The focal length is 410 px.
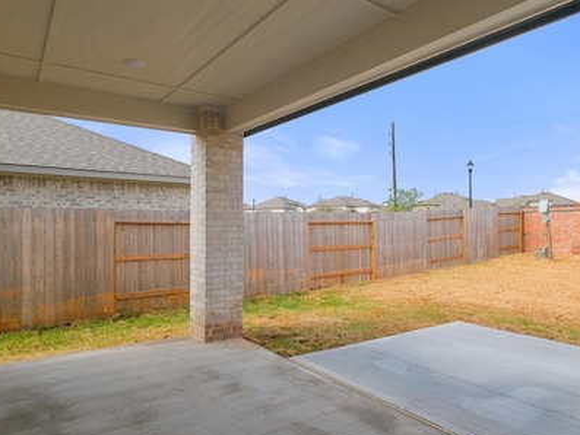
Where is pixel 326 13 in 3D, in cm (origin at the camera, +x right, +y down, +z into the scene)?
(26, -141, 292)

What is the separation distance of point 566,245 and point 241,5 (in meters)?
15.0

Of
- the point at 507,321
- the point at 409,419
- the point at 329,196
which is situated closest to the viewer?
the point at 409,419

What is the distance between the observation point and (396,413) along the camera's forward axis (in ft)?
10.1

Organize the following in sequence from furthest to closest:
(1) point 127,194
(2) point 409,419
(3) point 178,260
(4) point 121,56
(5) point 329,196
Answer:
(5) point 329,196, (1) point 127,194, (3) point 178,260, (4) point 121,56, (2) point 409,419

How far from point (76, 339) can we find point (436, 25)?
223 inches

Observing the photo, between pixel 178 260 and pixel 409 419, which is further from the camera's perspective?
pixel 178 260

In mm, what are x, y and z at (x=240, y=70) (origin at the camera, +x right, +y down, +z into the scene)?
(-462, -1391, 4025)

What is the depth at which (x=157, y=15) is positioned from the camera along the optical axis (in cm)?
299

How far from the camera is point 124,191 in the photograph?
9.83 meters

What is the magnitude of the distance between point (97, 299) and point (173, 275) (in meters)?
1.28

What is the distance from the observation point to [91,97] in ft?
15.3

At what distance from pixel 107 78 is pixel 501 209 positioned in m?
14.2

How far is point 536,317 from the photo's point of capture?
6623mm

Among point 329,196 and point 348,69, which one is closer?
point 348,69

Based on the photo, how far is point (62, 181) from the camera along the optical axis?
9047mm

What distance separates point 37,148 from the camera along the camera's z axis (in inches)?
366

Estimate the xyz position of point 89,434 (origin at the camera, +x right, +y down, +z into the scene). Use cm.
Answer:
(-138, 150, 290)

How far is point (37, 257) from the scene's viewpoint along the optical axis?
6.32 meters

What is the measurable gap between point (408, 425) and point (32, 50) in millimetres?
4234

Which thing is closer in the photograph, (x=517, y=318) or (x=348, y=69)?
(x=348, y=69)

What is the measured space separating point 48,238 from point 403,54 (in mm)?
5814

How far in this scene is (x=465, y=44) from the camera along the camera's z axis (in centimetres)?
280
